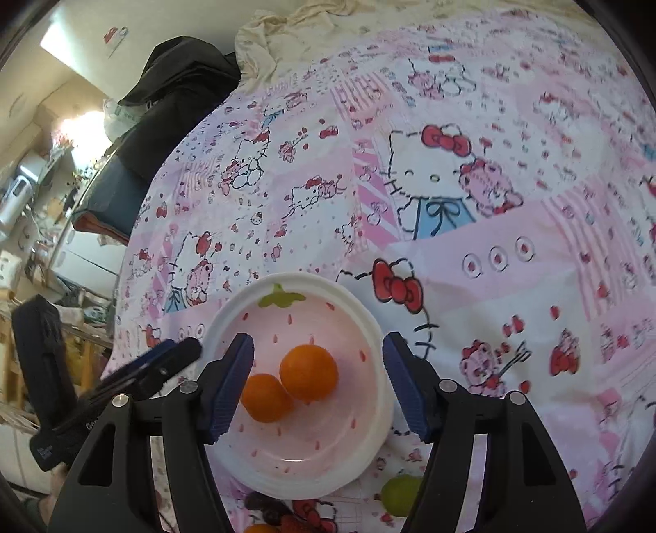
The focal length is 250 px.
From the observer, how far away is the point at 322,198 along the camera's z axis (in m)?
0.26

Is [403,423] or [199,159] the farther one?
[199,159]

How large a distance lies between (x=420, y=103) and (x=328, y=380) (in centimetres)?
30.3

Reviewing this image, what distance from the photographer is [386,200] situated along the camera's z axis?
0.21 meters

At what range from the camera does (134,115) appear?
0.69 meters

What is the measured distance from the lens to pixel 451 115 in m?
0.20

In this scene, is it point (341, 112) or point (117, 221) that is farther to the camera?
point (117, 221)

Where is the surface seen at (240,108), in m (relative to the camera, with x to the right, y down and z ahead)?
(-0.195, -0.411, 0.517)

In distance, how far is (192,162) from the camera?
43.2 cm

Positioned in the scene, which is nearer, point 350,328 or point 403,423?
point 403,423

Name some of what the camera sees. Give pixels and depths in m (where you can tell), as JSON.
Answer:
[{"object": "green fruit", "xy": [399, 494]}, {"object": "white strawberry-print bowl", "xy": [369, 328], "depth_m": 0.173}]

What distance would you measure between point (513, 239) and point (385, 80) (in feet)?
0.96

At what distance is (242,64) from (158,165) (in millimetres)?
675

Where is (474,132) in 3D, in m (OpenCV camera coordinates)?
(0.153, -0.136, 0.183)

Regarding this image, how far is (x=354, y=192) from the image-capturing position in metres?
0.23

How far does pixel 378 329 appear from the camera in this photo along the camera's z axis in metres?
0.17

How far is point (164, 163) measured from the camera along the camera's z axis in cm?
42.5

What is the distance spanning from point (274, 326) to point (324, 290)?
6.8 centimetres
